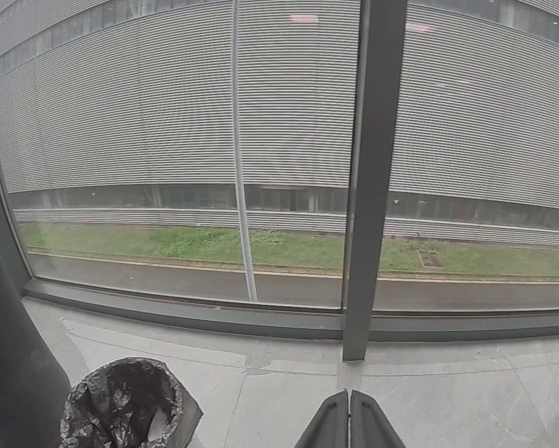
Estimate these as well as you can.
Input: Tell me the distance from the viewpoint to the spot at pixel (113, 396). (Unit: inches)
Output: 18.0 inches
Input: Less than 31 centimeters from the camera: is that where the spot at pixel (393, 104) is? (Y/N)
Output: N
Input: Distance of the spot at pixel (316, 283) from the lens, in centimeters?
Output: 79.5 centimeters
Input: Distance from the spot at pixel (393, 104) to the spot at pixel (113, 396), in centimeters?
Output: 74.9 centimeters
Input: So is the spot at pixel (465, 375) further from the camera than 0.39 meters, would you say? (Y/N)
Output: Y
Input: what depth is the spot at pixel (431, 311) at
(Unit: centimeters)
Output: 76.0 centimeters
